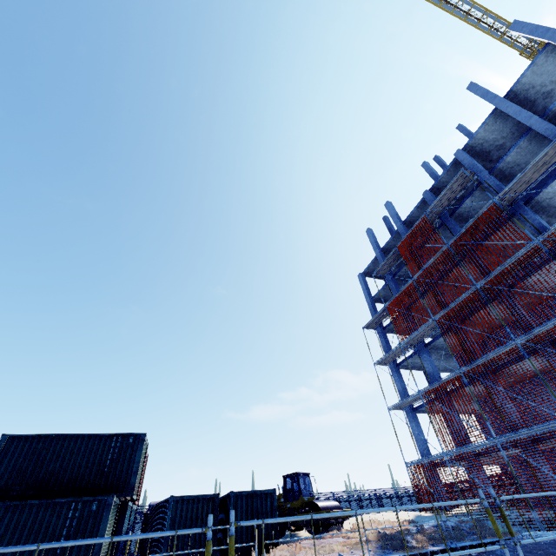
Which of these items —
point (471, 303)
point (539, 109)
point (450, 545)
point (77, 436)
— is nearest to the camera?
point (450, 545)

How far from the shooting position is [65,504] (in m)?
10.9

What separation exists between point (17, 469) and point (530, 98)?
38142 millimetres

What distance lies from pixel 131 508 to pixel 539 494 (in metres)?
18.1

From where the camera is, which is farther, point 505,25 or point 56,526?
point 505,25

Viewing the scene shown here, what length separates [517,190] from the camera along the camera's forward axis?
1756 cm

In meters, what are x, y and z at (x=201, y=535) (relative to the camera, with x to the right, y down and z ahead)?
(-3.64, 12.20, 13.17)

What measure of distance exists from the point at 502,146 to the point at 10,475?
124 feet

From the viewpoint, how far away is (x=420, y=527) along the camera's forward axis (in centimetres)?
1409

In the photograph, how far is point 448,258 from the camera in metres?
20.4

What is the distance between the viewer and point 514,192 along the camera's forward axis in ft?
57.9

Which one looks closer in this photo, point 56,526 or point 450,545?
point 56,526

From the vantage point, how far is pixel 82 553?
10242 millimetres

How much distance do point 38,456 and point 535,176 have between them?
30385 mm

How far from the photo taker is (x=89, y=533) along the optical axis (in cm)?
1061

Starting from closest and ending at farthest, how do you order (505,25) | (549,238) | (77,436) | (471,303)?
(77,436) → (549,238) → (471,303) → (505,25)

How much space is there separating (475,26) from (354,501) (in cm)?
5557

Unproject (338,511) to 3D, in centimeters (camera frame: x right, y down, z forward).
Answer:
(354, 1369, 1631)

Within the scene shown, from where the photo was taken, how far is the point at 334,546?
12.2 m

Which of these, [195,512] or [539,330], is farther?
[539,330]

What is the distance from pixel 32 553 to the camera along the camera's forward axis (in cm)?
990

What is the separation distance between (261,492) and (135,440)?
23.2ft

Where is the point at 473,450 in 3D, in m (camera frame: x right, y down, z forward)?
(12.73, 11.25, 18.14)
